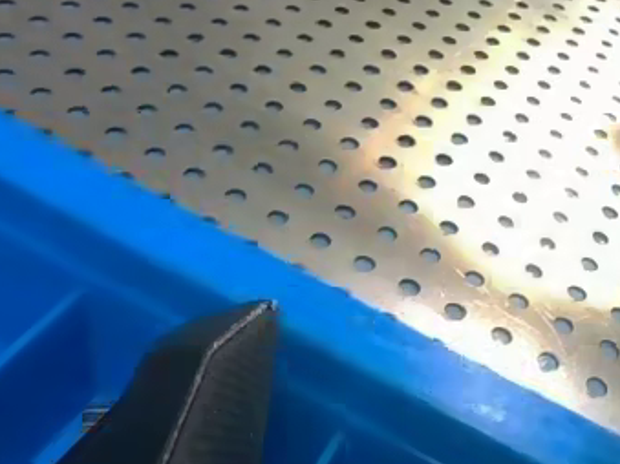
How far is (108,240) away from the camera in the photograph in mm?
133

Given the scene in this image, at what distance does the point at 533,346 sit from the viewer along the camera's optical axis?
7.84 inches

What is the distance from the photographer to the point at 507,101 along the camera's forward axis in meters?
0.29

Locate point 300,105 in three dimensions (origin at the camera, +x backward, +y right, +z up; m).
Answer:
(-0.262, -0.003, 0.045)

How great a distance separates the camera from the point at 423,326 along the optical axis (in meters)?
0.20

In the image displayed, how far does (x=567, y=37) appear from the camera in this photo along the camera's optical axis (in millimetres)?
333

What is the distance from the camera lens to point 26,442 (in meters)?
0.14

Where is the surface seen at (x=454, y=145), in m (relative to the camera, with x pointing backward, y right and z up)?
(-0.260, 0.053, 0.031)

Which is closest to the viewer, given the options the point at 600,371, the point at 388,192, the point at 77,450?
the point at 77,450

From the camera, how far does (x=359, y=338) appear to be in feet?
0.40

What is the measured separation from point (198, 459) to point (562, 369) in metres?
0.15

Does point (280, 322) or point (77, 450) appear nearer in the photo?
point (77, 450)

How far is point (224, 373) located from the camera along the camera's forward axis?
0.274 feet

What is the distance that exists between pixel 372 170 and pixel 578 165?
0.08 m

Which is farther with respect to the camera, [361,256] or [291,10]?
[291,10]

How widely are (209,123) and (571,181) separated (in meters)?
0.13

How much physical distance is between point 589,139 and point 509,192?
57 millimetres

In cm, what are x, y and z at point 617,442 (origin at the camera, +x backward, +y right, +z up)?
(-11.3, 5.1, -3.5)

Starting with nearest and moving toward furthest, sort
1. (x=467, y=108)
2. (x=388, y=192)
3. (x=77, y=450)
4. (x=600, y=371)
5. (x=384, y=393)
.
(x=77, y=450) < (x=384, y=393) < (x=600, y=371) < (x=388, y=192) < (x=467, y=108)

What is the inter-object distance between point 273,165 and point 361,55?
80 millimetres

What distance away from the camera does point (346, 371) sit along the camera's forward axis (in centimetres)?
12.0

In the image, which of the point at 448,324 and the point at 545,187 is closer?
the point at 448,324
